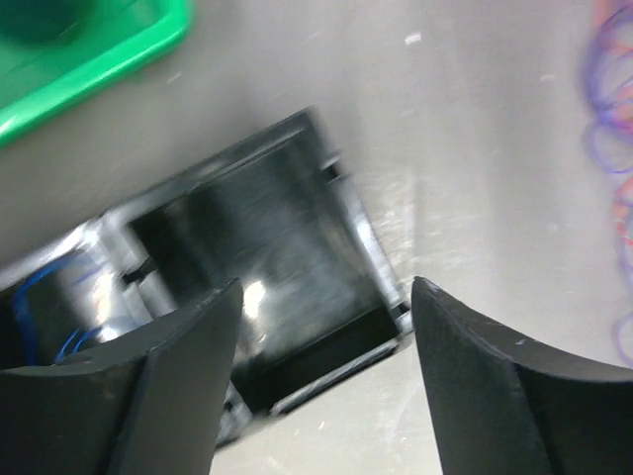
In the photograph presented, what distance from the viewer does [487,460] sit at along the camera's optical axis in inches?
3.13

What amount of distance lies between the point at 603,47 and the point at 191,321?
1.208 ft

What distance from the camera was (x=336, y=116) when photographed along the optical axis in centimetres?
27.7

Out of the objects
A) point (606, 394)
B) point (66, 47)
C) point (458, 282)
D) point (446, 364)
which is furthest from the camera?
point (458, 282)

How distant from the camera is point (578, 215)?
0.32m

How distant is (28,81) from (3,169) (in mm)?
59

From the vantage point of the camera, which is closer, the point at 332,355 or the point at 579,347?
the point at 332,355

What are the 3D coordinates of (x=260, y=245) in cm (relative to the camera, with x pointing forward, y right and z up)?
(28.2, -4.4, -0.6)

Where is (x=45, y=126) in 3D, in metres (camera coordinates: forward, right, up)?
(0.247, -0.178, 0.072)

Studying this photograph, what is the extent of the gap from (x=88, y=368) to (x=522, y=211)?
1.070 feet

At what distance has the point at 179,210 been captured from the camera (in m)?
0.27

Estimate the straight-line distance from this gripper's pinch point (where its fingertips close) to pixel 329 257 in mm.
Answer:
143

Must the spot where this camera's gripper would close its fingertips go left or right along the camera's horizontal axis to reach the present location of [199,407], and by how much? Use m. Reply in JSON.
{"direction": "left", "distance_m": 0.034}

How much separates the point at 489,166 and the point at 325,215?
5.35 inches

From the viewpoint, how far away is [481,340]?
86 mm

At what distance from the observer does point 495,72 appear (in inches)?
11.43

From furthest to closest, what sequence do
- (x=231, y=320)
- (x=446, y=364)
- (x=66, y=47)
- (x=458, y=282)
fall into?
(x=458, y=282) → (x=66, y=47) → (x=231, y=320) → (x=446, y=364)

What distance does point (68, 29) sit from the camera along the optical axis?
0.23 metres

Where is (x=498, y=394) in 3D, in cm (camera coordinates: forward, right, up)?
(7.3, 3.4, -3.0)

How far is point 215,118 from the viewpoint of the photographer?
0.26 m

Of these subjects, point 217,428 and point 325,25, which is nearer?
point 217,428

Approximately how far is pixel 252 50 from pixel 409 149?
5.19 inches

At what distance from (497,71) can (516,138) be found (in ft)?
0.17

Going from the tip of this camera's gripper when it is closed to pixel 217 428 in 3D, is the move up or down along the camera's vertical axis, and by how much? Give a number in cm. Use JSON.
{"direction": "down", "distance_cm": 4.0}

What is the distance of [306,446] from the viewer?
32.1 centimetres

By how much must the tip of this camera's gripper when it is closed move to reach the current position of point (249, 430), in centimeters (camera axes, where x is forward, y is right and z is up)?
(8.2, -4.4, -9.7)

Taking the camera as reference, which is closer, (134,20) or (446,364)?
(446,364)
